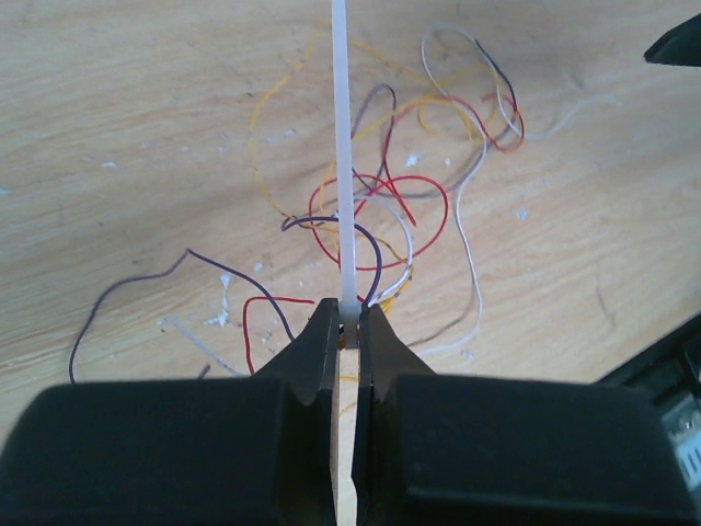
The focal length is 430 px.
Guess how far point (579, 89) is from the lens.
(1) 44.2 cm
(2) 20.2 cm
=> (1)
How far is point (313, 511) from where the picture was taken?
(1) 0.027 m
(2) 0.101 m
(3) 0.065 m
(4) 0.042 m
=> (3)
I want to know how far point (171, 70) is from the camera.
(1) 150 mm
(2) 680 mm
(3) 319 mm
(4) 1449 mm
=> (3)
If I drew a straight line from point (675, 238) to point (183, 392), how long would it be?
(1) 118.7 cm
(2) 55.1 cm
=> (2)
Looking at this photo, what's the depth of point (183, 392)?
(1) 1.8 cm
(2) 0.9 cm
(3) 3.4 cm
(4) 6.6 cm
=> (3)
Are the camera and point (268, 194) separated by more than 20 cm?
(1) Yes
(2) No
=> (1)
